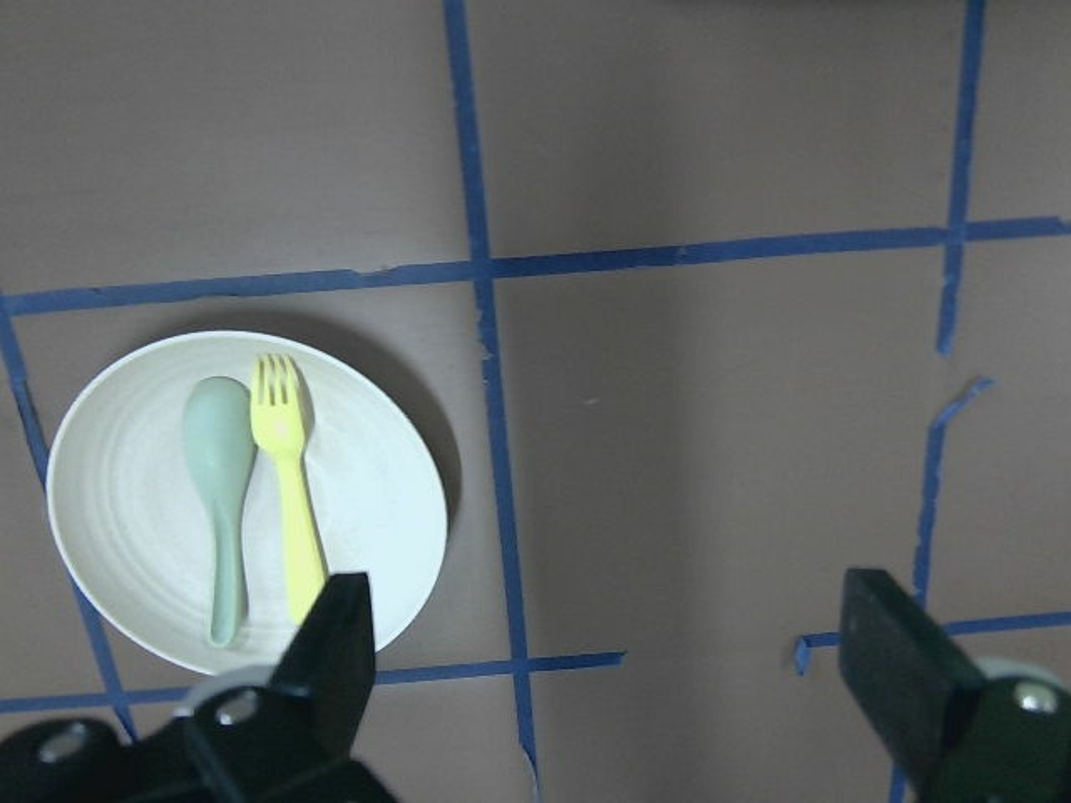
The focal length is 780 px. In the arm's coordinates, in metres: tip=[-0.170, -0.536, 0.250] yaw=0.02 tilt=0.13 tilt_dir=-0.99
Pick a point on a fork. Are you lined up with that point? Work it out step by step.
Fork: pixel (276, 405)
Where the gripper would land: (548, 324)
Error right in the image ≈ -0.136 m
Error up in the image ≈ -0.034 m
Image right, in the arm's axes = (cos(yaw), sin(yaw)) = (cos(0.02), sin(0.02)) = (1.000, 0.020)
Image up, in the arm's axes = (-sin(yaw), cos(yaw)) = (-0.020, 1.000)
Move = error right × image right + error up × image up = -0.136 × (1.000, 0.020) + (-0.034) × (-0.020, 1.000) = (-0.135, -0.037) m
Goal = tip + move = (-0.170, -0.536) + (-0.135, -0.037) = (-0.305, -0.573) m
Length of the move = √((-0.135)² + (-0.037)²) = 0.140 m
Lined up (within 0.02 m)? 0.140 ≥ 0.02, so no
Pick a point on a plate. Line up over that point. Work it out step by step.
Plate: pixel (128, 517)
Where the gripper would land: (548, 324)
Error right in the image ≈ -0.228 m
Error up in the image ≈ -0.100 m
Image right, in the arm's axes = (cos(yaw), sin(yaw)) = (cos(0.02), sin(0.02)) = (1.000, 0.020)
Image up, in the arm's axes = (-sin(yaw), cos(yaw)) = (-0.020, 1.000)
Move = error right × image right + error up × image up = -0.228 × (1.000, 0.020) + (-0.100) × (-0.020, 1.000) = (-0.226, -0.105) m
Goal = tip + move = (-0.170, -0.536) + (-0.226, -0.105) = (-0.396, -0.641) m
Length of the move = √((-0.226)² + (-0.105)²) = 0.249 m
Already lined up (within 0.02 m)? 0.249 ≥ 0.02, so no
